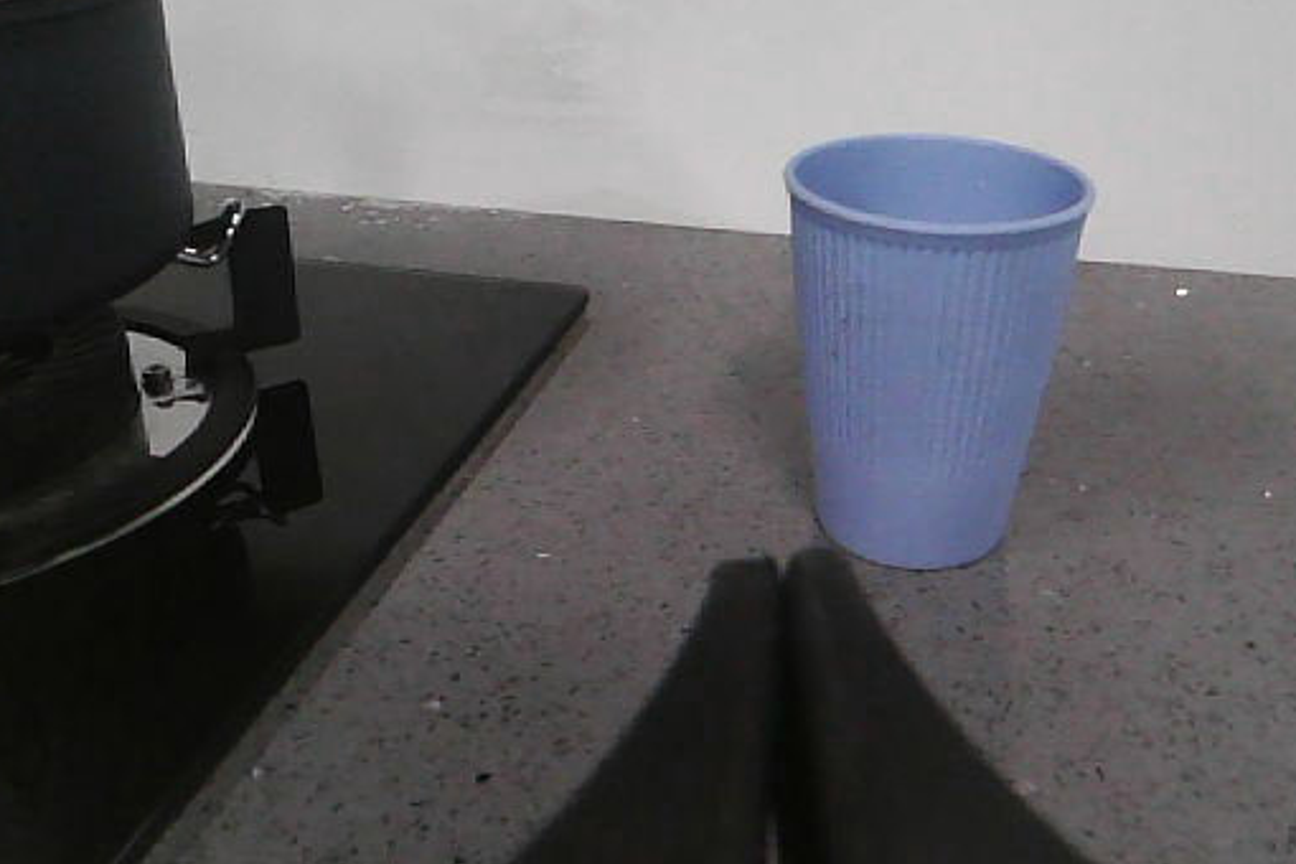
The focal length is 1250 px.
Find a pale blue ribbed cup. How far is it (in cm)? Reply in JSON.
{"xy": [933, 245], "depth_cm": 29.3}
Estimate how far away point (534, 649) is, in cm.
31.5
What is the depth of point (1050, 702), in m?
0.302
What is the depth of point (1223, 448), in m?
0.426
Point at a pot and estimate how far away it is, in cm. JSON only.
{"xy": [82, 184], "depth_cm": 31.7}
